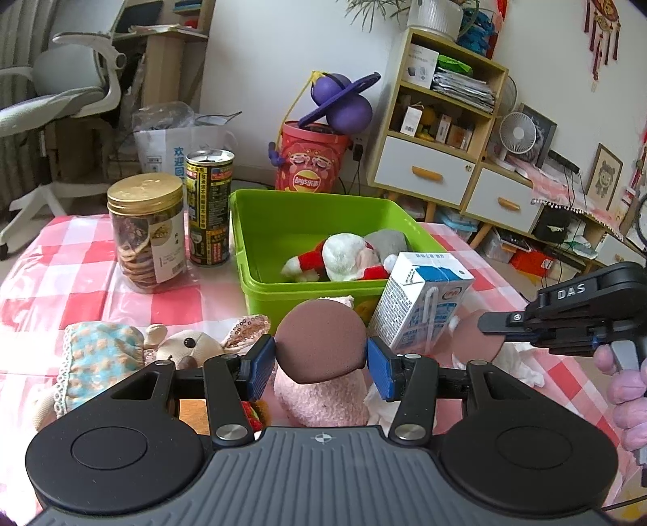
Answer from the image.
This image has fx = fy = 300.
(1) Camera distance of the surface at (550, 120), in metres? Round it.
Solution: It's 1.00 m away.
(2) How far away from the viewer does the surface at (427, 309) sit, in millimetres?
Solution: It's roughly 235 mm from the lens.
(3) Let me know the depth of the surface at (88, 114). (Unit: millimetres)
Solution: Depth: 648 mm.
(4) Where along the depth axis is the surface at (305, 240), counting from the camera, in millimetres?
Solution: Somewhere near 424 mm.
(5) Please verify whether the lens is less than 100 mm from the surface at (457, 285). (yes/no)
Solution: No.
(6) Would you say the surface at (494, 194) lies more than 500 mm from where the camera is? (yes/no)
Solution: Yes.
